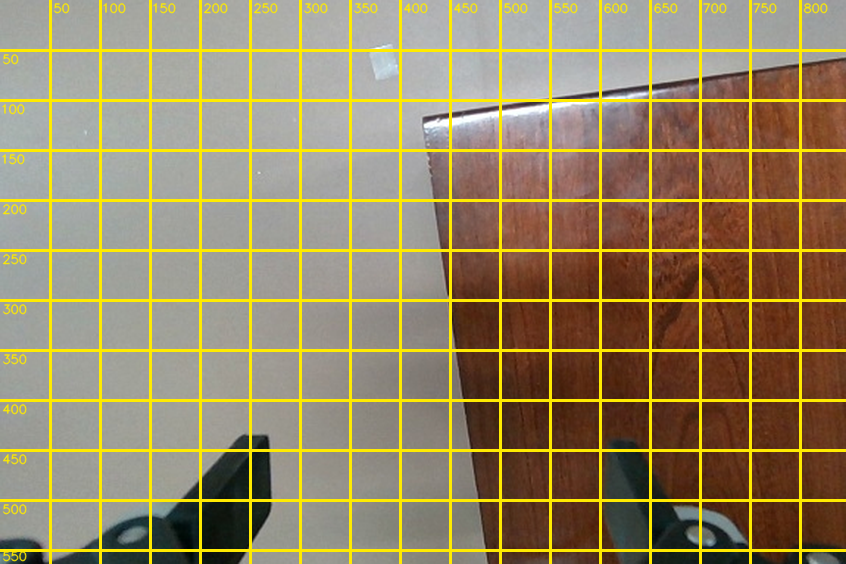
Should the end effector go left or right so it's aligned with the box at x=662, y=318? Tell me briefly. Looks like right.
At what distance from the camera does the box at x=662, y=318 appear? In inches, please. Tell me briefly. About 14.0 inches from the camera.
